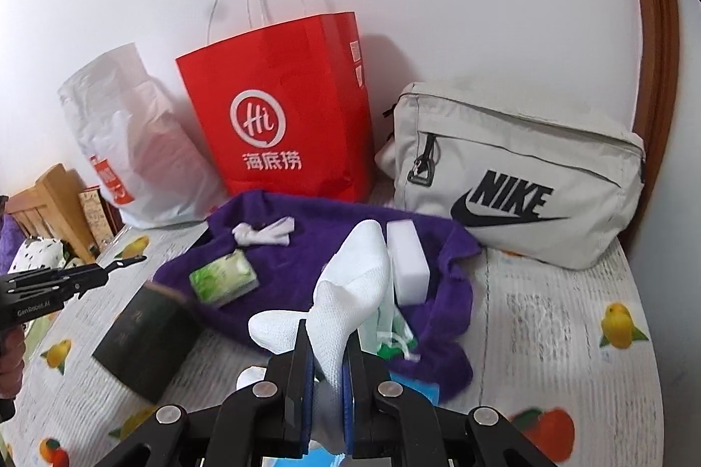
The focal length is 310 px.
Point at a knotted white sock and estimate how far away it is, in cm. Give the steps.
Position in the image: (265, 232)
Opposite edges: (234, 238), (294, 230)
Size in pixels = √((294 - 234)² + (238 - 230)²) = 61 px
Physical size ≈ 8.3 cm
Depth = focal length · physical size / size in pixels = 310 · 8.3 / 61 = 42.2 cm
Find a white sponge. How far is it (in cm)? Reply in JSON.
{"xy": [409, 260], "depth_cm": 29.3}
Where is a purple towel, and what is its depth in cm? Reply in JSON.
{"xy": [301, 270], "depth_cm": 37.8}
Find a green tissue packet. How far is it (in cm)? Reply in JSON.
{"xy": [223, 280], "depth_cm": 34.9}
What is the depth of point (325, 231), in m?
0.42
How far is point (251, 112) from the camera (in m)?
0.37
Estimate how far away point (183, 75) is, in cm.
36.0
